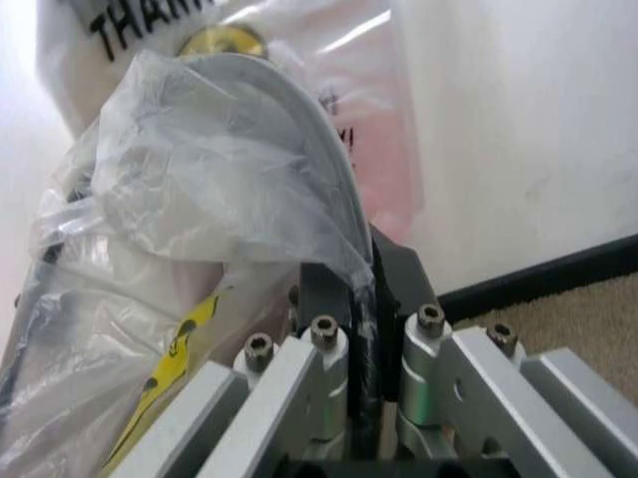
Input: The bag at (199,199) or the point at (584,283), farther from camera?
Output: The point at (584,283) is the more distant one.
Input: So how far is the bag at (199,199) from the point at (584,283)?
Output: I'd say 57.2 cm.
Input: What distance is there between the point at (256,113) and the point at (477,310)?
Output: Approximately 47.3 cm.
